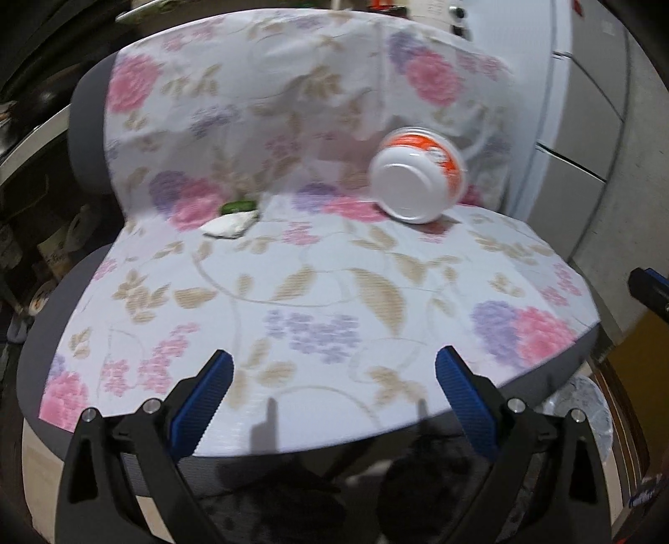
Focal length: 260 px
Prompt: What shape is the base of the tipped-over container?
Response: Round

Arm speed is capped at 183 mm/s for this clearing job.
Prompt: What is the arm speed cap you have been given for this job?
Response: 183 mm/s

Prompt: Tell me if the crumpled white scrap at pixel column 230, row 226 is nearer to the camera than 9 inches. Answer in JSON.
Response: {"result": false}

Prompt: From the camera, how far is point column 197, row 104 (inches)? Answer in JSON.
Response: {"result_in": 10.4}

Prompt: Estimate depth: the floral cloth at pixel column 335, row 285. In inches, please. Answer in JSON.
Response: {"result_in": 9.7}

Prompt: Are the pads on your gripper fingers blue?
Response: Yes, the inner pads on both fingers are blue.

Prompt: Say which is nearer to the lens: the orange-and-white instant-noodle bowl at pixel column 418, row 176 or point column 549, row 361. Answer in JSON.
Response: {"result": "point column 549, row 361"}

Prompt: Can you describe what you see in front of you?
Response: My open gripper with blue pads faces a flower-patterned cloth over a grey surface, on which a white and orange container lies on its side near a small white and green item.

